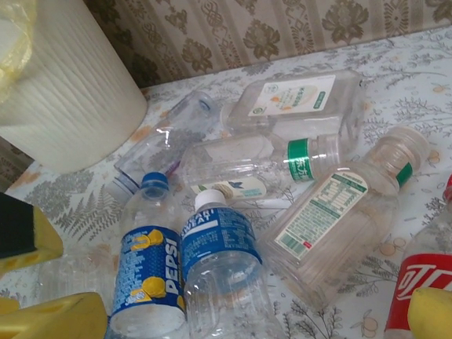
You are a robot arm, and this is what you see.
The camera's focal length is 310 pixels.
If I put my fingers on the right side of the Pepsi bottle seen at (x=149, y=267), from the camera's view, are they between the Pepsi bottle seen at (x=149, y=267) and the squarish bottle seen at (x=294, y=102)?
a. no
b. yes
b
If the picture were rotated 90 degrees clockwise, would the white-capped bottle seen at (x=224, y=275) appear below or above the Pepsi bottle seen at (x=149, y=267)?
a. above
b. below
b
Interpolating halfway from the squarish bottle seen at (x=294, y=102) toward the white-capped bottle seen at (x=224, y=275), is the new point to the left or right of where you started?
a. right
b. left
b
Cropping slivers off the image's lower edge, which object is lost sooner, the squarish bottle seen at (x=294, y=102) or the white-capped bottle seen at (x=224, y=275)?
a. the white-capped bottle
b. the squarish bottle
a
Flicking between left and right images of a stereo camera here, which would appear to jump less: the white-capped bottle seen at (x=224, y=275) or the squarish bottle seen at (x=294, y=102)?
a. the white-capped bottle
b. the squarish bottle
b
